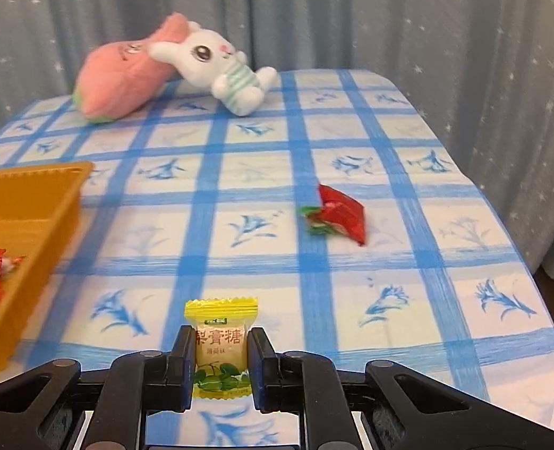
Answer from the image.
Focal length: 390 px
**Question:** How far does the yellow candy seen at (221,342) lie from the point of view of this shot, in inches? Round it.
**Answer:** 5 in

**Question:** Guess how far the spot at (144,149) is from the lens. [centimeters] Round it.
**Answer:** 55 cm

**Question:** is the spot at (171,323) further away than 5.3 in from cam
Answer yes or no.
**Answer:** yes

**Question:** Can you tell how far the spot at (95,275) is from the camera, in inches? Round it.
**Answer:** 14 in

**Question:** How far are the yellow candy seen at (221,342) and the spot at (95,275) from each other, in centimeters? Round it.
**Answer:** 28 cm

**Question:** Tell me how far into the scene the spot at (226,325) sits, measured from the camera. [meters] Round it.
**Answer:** 0.14 m

